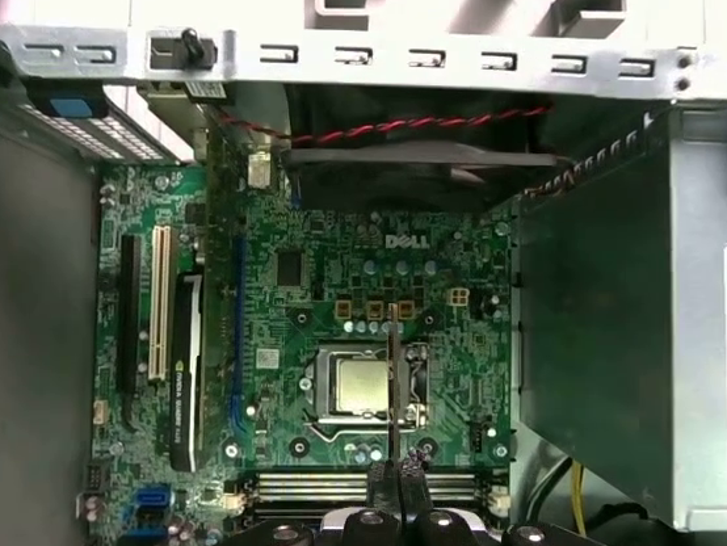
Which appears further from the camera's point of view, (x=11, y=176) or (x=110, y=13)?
(x=110, y=13)

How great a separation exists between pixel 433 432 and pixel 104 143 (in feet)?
0.788

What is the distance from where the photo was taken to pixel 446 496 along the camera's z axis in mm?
302

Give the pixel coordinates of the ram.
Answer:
(394,382)

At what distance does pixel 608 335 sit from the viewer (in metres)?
0.214

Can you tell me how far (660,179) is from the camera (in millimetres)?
179

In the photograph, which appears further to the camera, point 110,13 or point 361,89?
point 110,13

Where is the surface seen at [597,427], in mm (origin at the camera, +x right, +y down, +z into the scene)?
(100, 66, 221)

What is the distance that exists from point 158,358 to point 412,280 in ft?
0.496

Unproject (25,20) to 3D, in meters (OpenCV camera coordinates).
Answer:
(-0.208, -0.156, 0.318)

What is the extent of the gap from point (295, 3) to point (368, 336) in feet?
0.695

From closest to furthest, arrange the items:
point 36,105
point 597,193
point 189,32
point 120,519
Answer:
point 189,32 → point 36,105 → point 597,193 → point 120,519

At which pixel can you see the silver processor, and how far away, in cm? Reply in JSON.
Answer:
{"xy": [358, 385], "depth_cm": 30.0}

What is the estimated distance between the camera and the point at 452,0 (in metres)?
0.328

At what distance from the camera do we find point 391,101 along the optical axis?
0.546 ft

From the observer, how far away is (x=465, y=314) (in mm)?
311

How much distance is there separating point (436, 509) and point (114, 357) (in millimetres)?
243

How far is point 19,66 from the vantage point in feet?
0.500

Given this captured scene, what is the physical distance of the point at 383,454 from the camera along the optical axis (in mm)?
302
